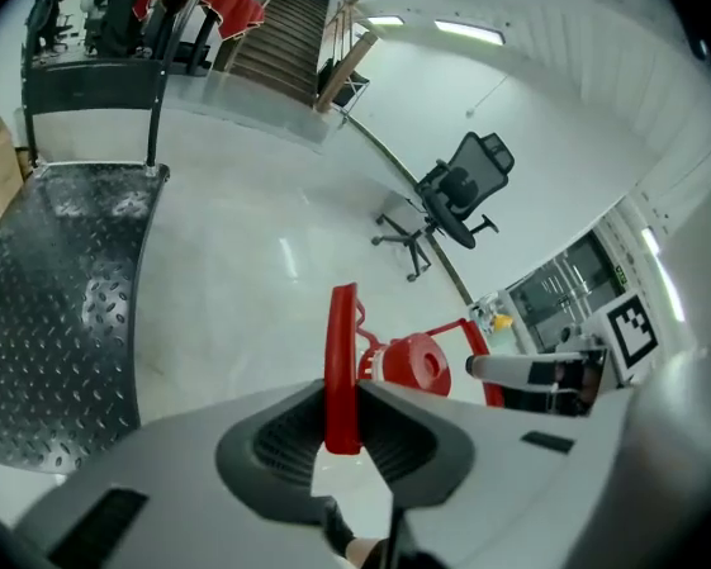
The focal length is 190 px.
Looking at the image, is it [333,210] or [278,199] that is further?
[333,210]

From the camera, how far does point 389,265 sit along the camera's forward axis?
1356mm

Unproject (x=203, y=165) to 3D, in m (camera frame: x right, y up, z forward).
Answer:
(-0.791, 0.640, 0.739)

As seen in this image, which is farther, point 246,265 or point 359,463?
point 246,265

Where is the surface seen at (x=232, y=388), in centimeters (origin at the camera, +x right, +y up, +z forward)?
(-35.6, -30.5, 45.1)

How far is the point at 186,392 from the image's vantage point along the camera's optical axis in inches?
14.45

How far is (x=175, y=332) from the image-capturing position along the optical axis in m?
0.419

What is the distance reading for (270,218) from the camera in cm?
88.7

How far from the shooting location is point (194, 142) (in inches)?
24.81

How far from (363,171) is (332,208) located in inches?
14.04

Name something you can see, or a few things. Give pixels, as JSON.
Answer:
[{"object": "red handle", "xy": [342, 342]}]

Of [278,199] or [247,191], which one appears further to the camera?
[278,199]

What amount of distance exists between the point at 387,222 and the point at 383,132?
231.7cm

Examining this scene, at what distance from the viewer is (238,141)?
29.28 inches

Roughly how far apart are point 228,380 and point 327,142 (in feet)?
5.314

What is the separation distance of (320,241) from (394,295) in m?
0.568

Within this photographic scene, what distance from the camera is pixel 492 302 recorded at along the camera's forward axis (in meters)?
2.301

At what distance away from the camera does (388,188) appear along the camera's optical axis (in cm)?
143.9
